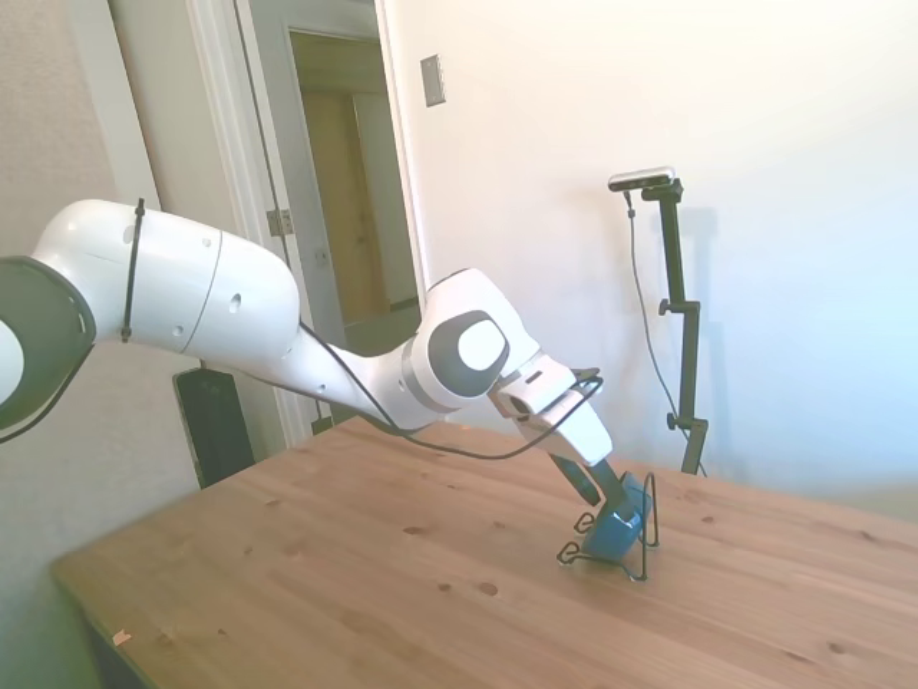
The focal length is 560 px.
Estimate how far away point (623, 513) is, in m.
0.65
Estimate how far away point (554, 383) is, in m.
0.60
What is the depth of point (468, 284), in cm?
63.7
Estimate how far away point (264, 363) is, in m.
0.50
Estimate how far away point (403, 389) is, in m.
0.60
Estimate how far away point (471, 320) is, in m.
0.59
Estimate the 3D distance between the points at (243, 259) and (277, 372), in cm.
12.4
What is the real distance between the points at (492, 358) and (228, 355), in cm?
25.8
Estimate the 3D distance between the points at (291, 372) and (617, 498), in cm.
38.9
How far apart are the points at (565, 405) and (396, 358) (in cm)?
19.0
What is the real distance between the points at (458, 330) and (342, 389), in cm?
14.6
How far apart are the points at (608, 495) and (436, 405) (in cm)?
22.8
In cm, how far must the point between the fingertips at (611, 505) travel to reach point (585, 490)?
4.5
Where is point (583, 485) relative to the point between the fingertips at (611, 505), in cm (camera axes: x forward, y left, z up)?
3.7, 2.8, 1.6
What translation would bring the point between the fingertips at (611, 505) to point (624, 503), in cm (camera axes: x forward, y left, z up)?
-4.9, -0.1, 1.8
